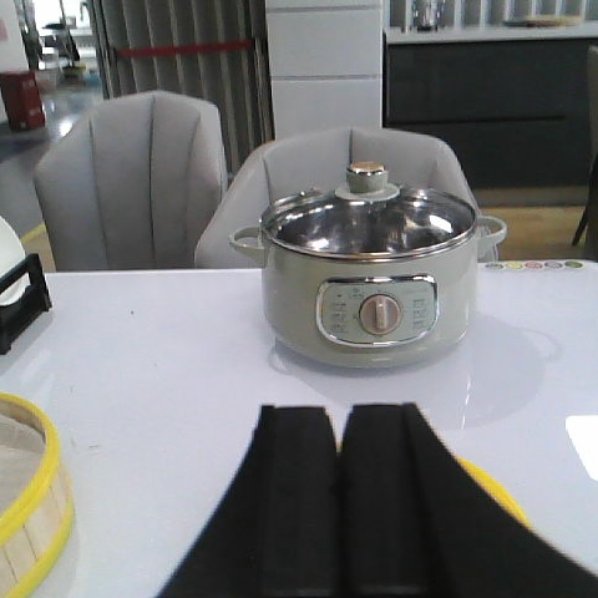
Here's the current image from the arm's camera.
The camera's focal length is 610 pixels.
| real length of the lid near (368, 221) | 24 cm. |
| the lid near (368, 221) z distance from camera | 64 cm. |
